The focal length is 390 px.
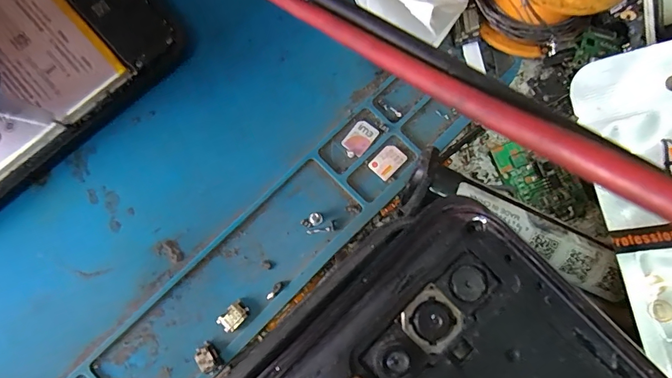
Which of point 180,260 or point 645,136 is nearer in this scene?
point 645,136

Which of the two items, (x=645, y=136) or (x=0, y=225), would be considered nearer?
(x=645, y=136)

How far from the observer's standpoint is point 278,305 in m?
0.13

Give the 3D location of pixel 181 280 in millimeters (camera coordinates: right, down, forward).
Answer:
(-53, 31, 133)

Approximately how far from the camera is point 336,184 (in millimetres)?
140

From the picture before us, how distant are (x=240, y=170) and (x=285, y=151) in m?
0.02

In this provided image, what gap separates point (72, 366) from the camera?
0.418 ft

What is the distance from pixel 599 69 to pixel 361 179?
0.08 m

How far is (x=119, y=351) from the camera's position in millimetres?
129

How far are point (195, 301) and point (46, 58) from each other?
0.10m

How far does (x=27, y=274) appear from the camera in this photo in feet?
0.43

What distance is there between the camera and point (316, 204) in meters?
0.14

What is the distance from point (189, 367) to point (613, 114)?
155 mm

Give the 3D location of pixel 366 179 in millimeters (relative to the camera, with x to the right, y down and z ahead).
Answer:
(11, -3, 141)

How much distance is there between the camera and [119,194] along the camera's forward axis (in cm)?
13.9

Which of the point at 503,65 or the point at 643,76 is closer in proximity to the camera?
the point at 643,76

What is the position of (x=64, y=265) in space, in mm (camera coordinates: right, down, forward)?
(-93, 26, 133)

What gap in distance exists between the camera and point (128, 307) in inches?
5.15

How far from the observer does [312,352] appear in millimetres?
66

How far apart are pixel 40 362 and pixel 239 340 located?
65 mm
